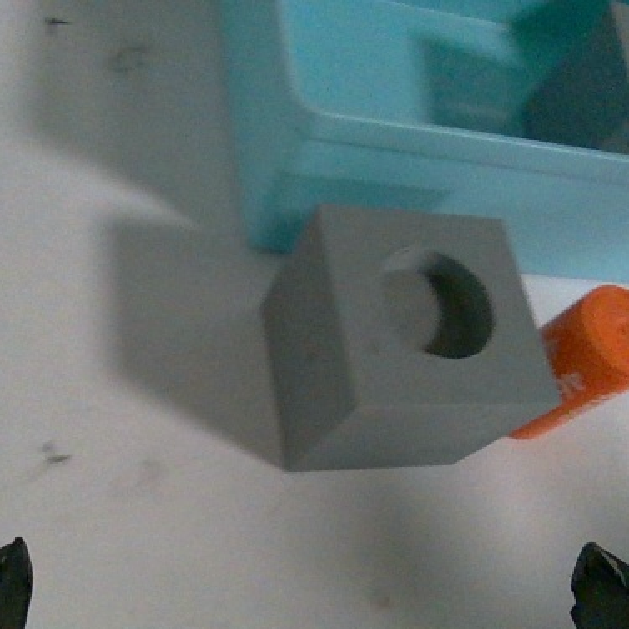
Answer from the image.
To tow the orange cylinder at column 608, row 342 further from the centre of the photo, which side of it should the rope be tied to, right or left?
Right.

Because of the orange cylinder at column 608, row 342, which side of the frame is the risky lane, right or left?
Right.

